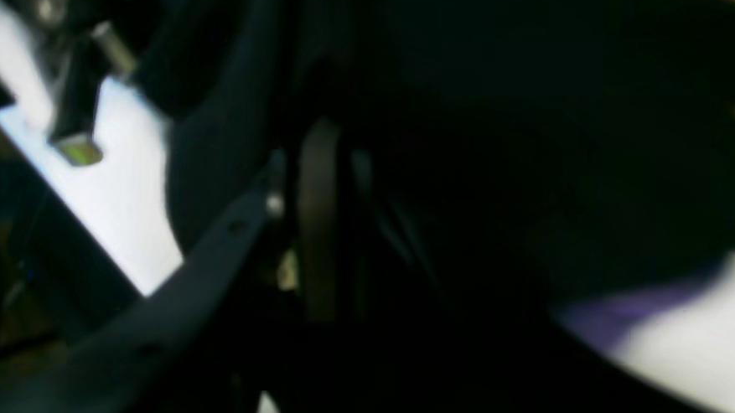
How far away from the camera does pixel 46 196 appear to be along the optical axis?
775 millimetres

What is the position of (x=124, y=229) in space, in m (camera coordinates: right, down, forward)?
(-0.148, 0.014, 0.270)

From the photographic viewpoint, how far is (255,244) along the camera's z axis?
0.267ft

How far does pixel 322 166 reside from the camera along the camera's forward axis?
10.0 centimetres

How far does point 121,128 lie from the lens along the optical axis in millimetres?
263

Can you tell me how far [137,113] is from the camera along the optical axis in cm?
25.7

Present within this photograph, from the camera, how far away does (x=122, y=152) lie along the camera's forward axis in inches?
10.42

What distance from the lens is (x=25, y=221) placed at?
0.803 m

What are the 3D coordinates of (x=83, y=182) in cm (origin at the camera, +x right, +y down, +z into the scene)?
(-18.2, -1.6, 28.1)

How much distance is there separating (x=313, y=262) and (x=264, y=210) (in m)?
0.016

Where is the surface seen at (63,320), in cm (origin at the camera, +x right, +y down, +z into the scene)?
(-52.5, 19.6, 76.4)

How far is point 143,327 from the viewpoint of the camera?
0.061m

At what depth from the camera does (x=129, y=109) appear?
0.259 metres
